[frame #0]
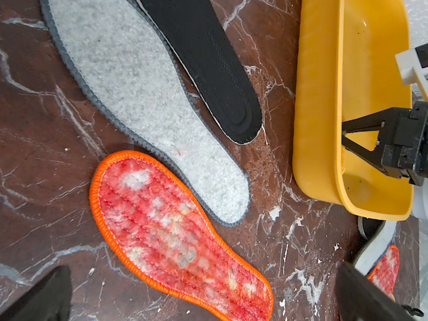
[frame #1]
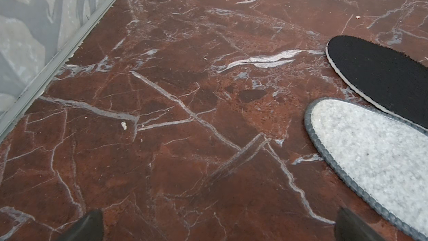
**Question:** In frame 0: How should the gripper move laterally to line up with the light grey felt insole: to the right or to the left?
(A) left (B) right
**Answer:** (A)

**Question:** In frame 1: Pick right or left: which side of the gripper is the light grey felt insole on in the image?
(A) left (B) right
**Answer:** (B)

